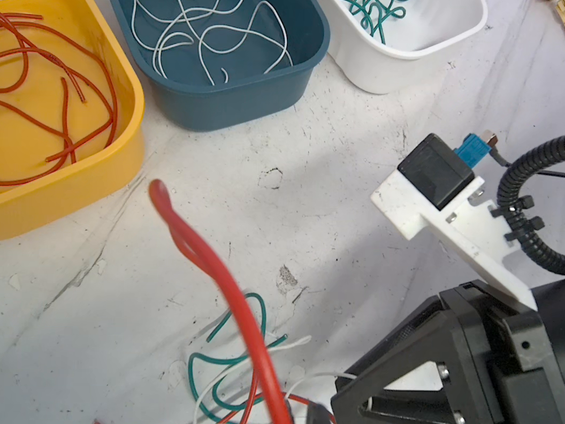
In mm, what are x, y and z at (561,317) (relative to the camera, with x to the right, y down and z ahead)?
(126, 45, 155)

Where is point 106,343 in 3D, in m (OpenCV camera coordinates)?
(-0.121, 0.086, 0.257)

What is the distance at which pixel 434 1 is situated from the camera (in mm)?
413

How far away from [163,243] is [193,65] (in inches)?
6.69

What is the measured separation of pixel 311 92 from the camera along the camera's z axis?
1.220 feet

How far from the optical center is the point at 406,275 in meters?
0.306

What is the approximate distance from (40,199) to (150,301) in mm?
95

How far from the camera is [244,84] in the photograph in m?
0.278

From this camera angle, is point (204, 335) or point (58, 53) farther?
point (58, 53)

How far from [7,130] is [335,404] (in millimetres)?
317

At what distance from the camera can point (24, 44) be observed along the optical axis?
312 mm

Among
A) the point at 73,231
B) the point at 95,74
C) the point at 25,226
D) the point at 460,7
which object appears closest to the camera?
the point at 25,226

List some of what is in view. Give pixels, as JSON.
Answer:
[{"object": "thin red cable", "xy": [210, 263]}]

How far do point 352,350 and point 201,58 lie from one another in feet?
0.948

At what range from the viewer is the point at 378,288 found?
29.8cm

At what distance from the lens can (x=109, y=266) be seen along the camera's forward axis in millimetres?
278

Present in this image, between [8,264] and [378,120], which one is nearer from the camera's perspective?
[8,264]

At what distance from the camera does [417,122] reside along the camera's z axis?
1.235 ft
